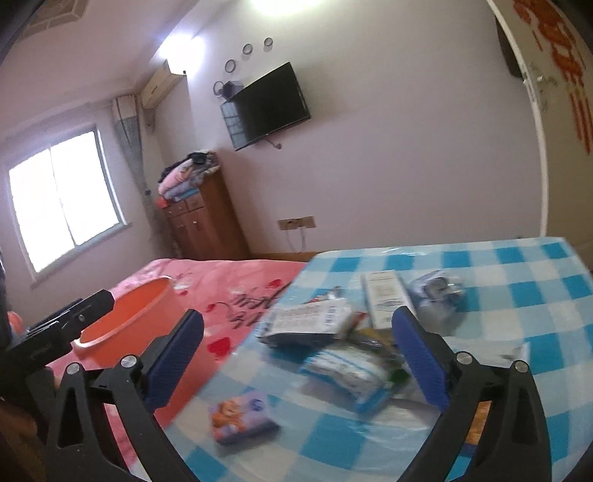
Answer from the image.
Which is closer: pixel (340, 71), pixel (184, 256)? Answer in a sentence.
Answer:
Pixel (340, 71) is closest.
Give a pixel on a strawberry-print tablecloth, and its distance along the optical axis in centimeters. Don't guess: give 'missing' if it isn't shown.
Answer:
missing
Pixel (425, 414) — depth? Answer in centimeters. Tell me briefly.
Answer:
15.4cm from the camera.
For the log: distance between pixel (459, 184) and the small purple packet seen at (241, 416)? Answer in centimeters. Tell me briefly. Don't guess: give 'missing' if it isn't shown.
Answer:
Roughly 142.6cm in a straight line.
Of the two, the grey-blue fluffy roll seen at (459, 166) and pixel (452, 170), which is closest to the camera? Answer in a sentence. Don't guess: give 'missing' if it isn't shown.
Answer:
missing
